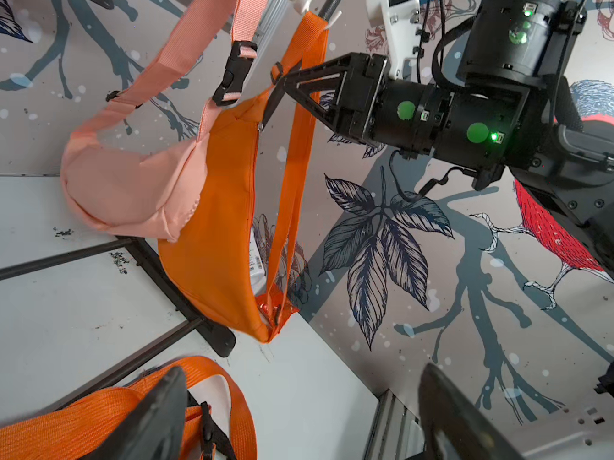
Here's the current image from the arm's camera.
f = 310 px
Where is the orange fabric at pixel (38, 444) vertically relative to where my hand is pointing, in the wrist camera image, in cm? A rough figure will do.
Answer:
22cm down in the wrist view.
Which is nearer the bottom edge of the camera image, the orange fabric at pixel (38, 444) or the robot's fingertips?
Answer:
The orange fabric at pixel (38, 444) is closer to the bottom edge than the robot's fingertips.
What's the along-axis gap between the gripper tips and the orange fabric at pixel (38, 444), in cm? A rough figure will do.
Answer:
It's 9cm.
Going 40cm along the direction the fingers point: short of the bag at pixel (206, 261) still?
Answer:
No.
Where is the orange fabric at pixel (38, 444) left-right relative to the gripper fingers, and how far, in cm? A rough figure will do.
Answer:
From here, 23cm left.
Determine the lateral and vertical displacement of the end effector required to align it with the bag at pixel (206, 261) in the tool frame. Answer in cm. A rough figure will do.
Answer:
It's 12cm left and 16cm down.
